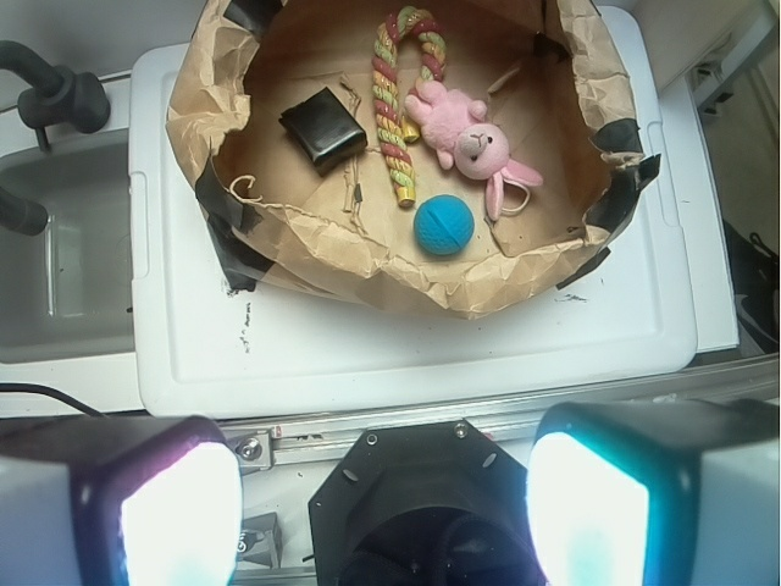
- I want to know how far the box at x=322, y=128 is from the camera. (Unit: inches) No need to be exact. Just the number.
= 11
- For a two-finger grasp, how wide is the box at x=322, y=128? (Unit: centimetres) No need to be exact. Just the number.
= 4
